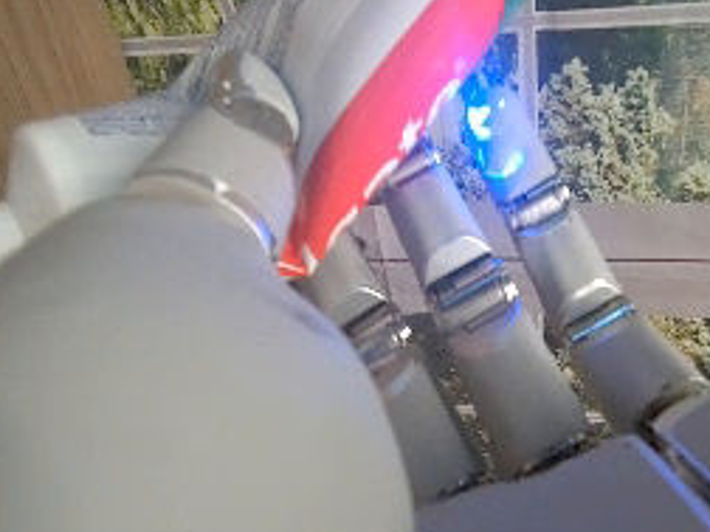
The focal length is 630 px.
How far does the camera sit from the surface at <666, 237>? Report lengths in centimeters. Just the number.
43.0
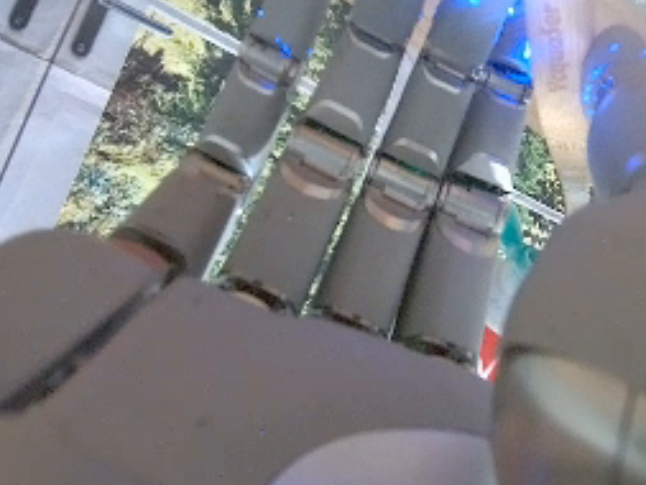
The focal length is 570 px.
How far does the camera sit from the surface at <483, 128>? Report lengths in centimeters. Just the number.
12.5
